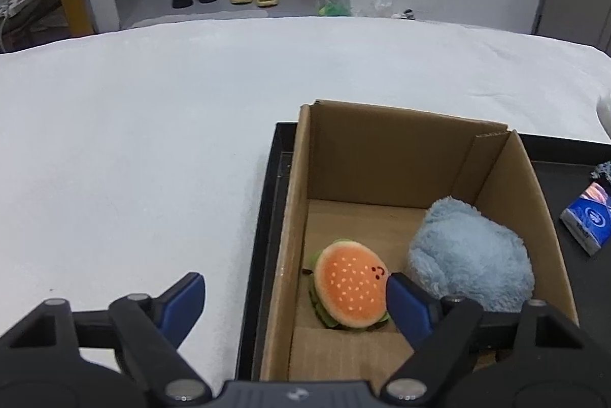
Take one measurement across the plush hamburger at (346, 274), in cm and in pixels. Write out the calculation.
Actual span ~ 6.1 cm
Opposite edges: (338, 240), (360, 331)
Span in pixels = sqrt((360 - 338)**2 + (331 - 240)**2) = 94 px
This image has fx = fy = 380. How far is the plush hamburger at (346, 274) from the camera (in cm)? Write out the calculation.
Distance from the camera = focal length * actual span / span in pixels = 380 * 6.1 / 94 = 24.7 cm
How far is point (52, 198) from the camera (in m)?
0.340
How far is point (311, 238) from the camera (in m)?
0.286
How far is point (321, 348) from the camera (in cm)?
22.5
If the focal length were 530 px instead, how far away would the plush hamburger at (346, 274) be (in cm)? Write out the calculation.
Distance from the camera = focal length * actual span / span in pixels = 530 * 6.1 / 94 = 34.4 cm
